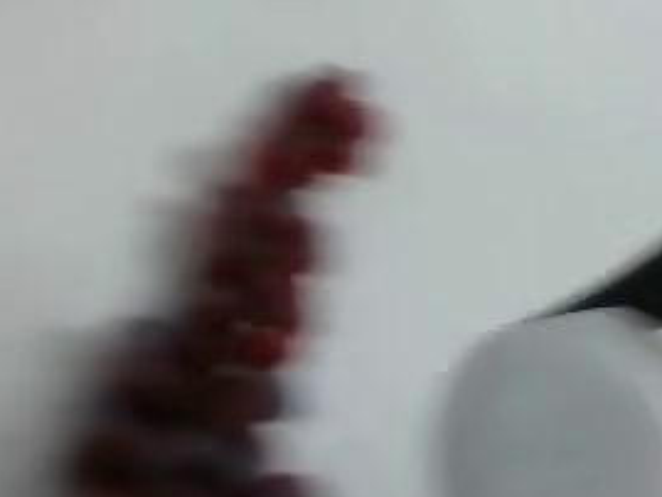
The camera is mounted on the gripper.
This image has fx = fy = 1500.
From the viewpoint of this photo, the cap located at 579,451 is 0.23 m away.
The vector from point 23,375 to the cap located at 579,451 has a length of 0.33 m.
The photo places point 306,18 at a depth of 0.64 m.
